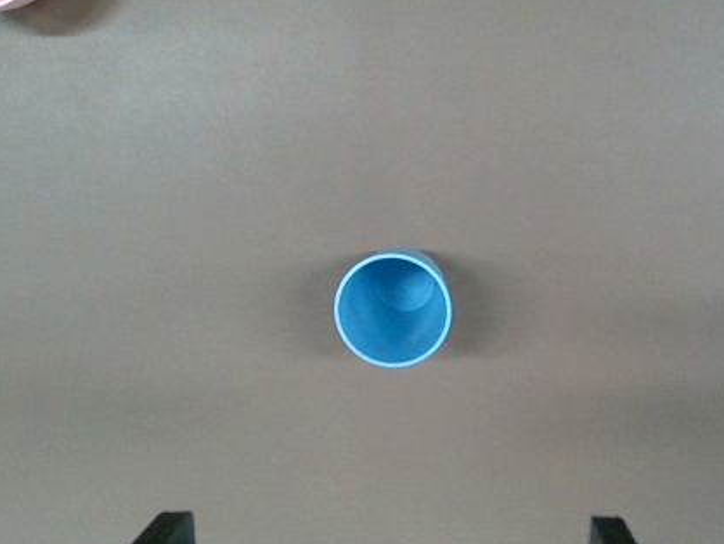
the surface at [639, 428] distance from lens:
0.546 m
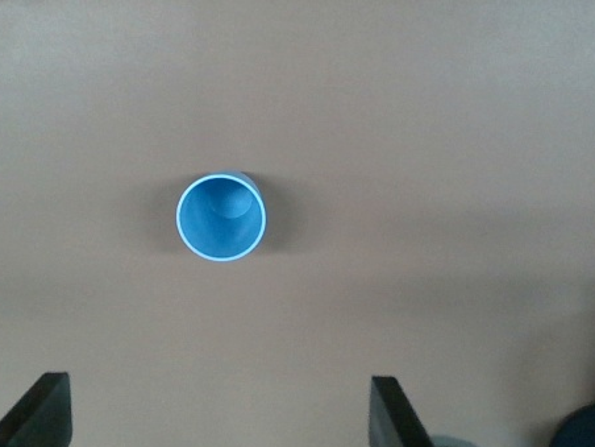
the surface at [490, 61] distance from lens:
0.527 m
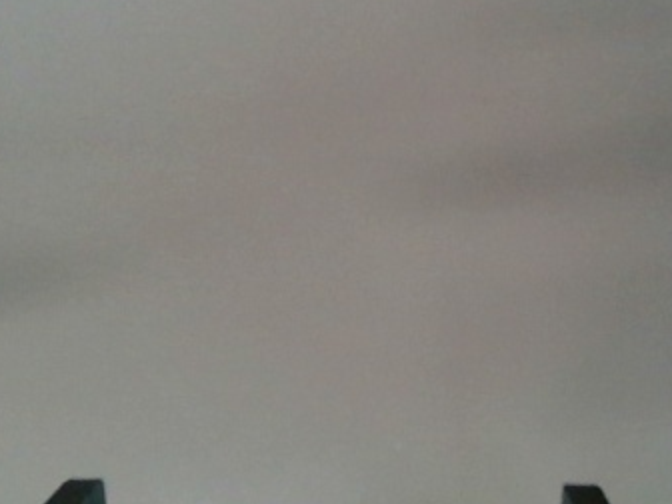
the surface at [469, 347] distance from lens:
0.570 m
